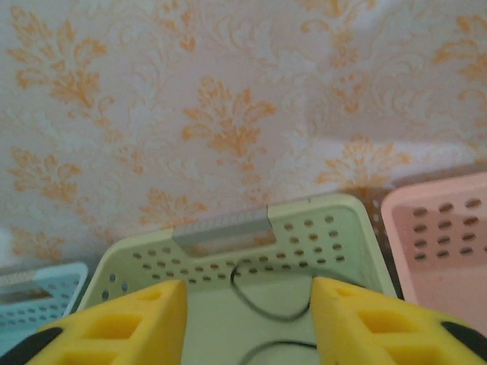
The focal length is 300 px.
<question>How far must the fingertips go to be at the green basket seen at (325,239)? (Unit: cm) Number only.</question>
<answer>14.1</answer>
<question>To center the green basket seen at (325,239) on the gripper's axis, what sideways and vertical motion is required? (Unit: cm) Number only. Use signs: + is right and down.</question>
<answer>+5.8, +6.4</answer>
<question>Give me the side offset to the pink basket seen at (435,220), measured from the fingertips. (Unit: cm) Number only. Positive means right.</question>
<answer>+12.1</answer>
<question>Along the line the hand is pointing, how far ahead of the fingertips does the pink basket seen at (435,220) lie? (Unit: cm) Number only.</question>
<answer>9.0</answer>
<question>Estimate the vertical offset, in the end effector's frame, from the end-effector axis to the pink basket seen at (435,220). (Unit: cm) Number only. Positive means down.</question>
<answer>+3.4</answer>
